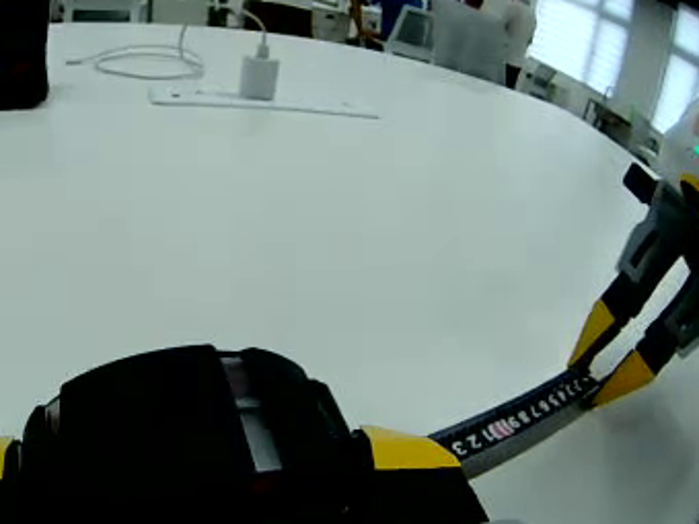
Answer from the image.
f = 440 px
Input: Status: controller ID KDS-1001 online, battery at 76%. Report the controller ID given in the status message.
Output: The controller ID is KDS-1001.
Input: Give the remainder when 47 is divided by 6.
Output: The remainder is 5
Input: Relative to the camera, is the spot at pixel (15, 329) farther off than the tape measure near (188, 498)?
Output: yes
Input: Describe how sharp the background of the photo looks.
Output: The background looks soft and somewhat blurry.
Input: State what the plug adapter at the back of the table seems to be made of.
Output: It seems to be made of white plastic.
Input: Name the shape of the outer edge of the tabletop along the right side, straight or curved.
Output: Curved
